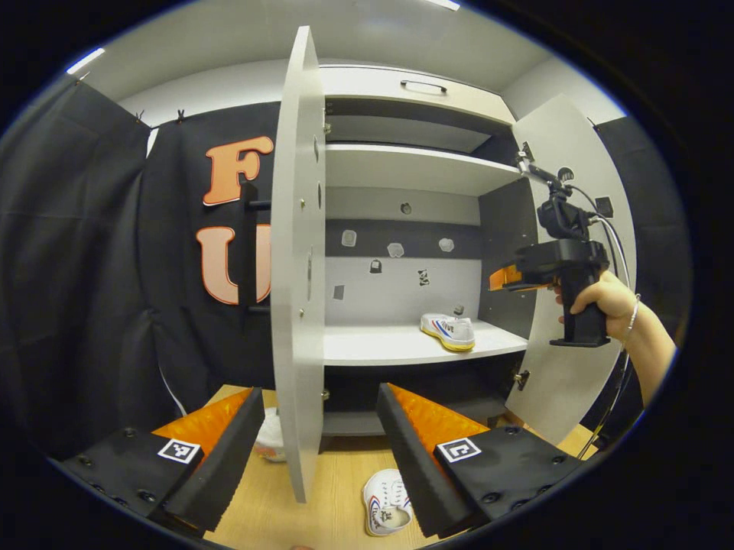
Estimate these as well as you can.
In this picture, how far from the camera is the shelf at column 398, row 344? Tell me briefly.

50.3 cm from the camera.

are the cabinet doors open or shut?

they're open.

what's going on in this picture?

a gripper with orange-lined jaws faces an open cabinet with a white shoe inside and another on the floor, while a hand on the right holds a similar black and orange device.

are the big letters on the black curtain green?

no, they're orange and pinkish, not green.

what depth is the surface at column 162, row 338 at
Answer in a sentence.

Its depth is about 64.2 cm.

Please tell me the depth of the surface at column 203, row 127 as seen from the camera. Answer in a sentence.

It's about 63.4 cm away.

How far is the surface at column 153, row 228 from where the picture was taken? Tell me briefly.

Somewhere near 61.1 cm.

